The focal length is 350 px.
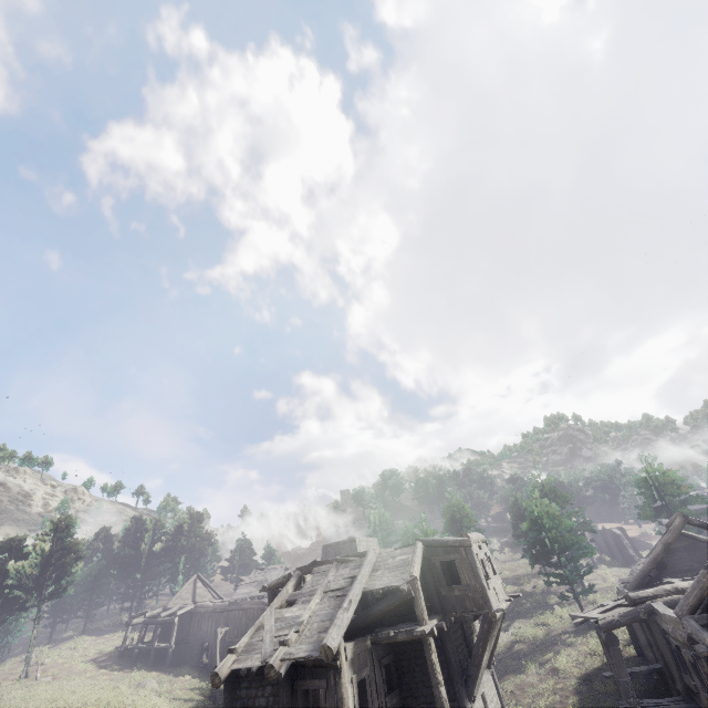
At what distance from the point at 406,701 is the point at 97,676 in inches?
1403

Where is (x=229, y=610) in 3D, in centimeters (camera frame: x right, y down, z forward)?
(-1336, 2749, 3800)

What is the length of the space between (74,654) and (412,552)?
47648mm

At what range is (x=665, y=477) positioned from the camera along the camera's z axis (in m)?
34.0

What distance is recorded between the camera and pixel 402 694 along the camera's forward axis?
14820 millimetres

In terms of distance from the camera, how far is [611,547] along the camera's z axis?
50312mm

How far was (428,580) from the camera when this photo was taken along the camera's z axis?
16.1m

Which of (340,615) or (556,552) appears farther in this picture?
(556,552)

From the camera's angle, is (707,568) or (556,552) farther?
(556,552)

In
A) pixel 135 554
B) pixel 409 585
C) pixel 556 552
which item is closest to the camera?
pixel 409 585

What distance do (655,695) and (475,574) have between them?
11.7 metres

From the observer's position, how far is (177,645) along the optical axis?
126 ft

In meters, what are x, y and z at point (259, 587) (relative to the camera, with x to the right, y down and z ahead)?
(-10.55, 26.09, 39.47)

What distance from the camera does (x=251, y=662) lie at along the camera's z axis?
1319cm

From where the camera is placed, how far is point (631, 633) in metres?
22.0

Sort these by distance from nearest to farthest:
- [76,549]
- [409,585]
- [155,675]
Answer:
[409,585] → [155,675] → [76,549]

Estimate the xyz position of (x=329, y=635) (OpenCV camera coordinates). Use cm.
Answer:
(-87, 985, 1239)

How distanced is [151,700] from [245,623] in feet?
49.7

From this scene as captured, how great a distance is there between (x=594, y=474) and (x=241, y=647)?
84.0 m

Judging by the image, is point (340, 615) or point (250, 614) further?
point (250, 614)

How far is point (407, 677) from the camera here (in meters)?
15.0

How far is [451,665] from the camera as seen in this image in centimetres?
1446

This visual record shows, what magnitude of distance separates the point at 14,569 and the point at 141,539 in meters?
24.9
